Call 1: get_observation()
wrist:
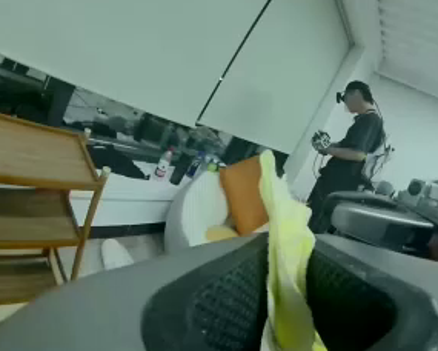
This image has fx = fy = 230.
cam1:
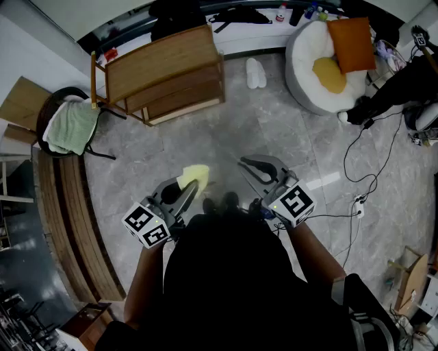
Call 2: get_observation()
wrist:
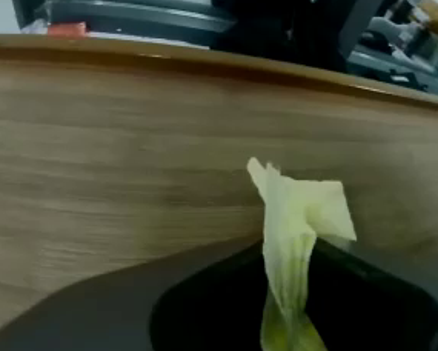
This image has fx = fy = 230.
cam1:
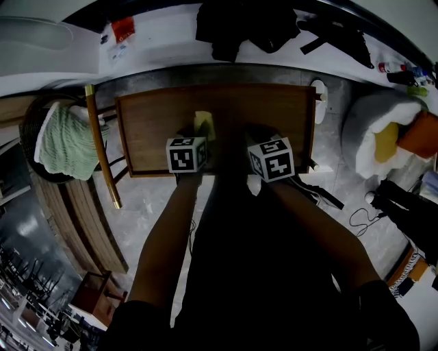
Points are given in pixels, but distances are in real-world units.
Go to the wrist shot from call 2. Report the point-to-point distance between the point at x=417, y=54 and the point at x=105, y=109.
1.53 m
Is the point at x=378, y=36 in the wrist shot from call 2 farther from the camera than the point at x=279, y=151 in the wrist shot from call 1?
no
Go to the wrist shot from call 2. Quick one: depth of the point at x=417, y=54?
0.88 m
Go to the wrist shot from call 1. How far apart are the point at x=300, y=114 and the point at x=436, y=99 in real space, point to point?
2.53 m
